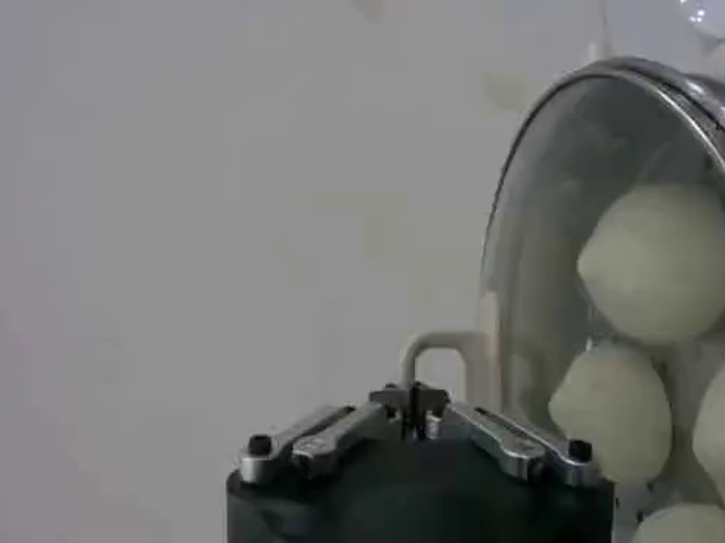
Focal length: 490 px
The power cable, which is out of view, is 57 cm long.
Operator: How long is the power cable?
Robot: The power cable is 57 cm long.
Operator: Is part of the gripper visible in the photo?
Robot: Yes, its dark body and metal linkages are visible at the bottom.
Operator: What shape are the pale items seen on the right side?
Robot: They are rounded, and some have a slightly pointed side.
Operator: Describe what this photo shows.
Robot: A dark gripper with metal linkages reaches in from the bottom of the view, over a plain pale surface. On the right is a clear, rounded container or lid with a metal rim and a light-coloured handle. Several pale, rounded items that look like buns can be seen through it.
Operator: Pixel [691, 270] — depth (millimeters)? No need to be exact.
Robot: 198
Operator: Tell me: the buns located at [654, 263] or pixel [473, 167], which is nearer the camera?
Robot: buns located at [654, 263]
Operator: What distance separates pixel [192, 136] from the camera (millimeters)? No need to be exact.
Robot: 547
